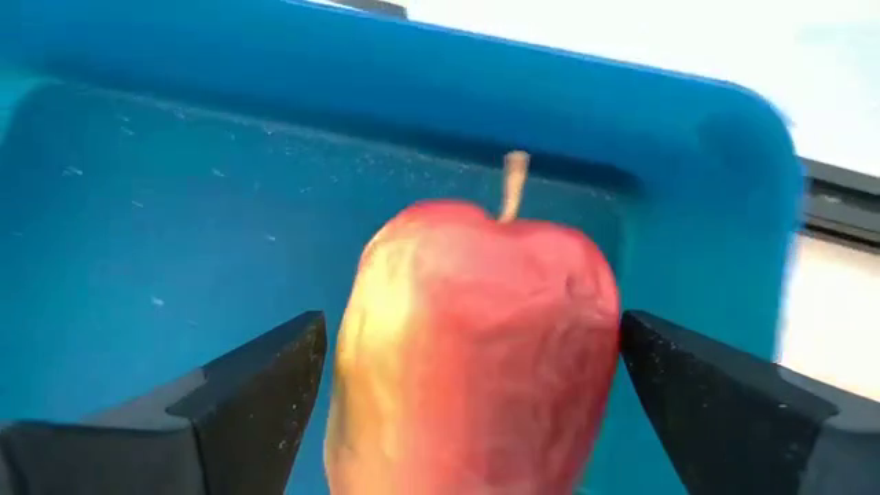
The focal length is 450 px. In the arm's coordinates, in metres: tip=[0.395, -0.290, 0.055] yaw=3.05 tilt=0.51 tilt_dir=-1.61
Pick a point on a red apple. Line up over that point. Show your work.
Red apple: pixel (475, 344)
Going straight down, the gripper lands at: (480, 325)
Error right in the picture ≈ -0.002 m
Error up in the picture ≈ -0.003 m
Picture right, in the arm's axes = (cos(yaw), sin(yaw)) = (cos(3.05), sin(3.05)) = (-0.996, 0.091)
Picture up, in the arm's axes = (-sin(yaw), cos(yaw)) = (-0.091, -0.996)
Move = error right × picture right + error up × picture up = -0.002 × (-0.996, 0.091) + (-0.003) × (-0.091, -0.996) = (0.002, 0.003) m
Goal = tip + move = (0.395, -0.290) + (0.002, 0.003) = (0.397, -0.287) m
Distance to move = √(0.002² + 0.003²) = 0.004 m
Lined up already (within 0.02 m)? 0.004 < 0.02, so yes
